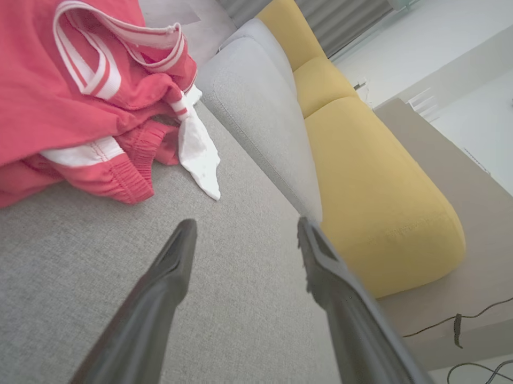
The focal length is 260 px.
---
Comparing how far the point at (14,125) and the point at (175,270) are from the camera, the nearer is the point at (175,270).
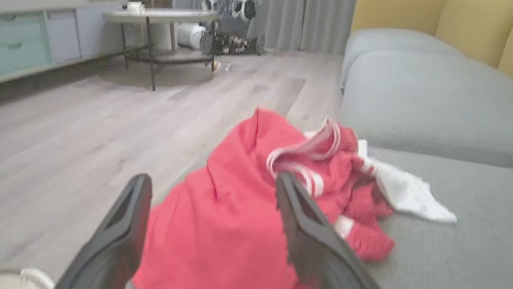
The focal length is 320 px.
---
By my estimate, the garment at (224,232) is 26.7 centimeters from the camera.
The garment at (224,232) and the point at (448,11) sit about 269.8 centimeters from each other.
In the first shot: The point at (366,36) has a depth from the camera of 306.8 centimeters.
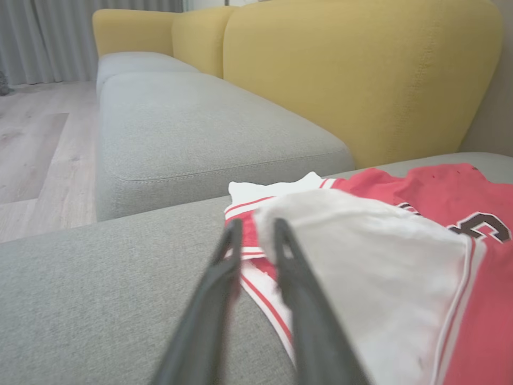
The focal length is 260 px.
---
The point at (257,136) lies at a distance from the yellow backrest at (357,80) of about 30.1 centimeters.
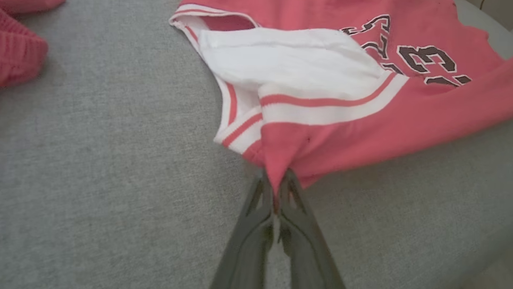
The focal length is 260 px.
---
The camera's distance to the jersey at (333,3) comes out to 27.2 centimeters.
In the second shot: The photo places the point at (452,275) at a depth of 29.4 centimeters.
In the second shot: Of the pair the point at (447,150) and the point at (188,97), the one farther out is the point at (188,97).
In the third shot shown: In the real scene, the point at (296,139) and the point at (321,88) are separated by 27.0 centimeters, point to point.
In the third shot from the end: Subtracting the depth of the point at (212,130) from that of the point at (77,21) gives 50.5 centimeters.
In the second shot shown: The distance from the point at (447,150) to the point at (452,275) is 45.6 centimeters.
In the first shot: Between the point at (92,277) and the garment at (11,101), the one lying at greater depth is the point at (92,277).
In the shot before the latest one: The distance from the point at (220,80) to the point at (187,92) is 43.1 centimeters.
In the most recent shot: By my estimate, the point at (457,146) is 22.3 centimeters from the camera.
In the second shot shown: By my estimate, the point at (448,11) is 239.1 centimeters from the camera.
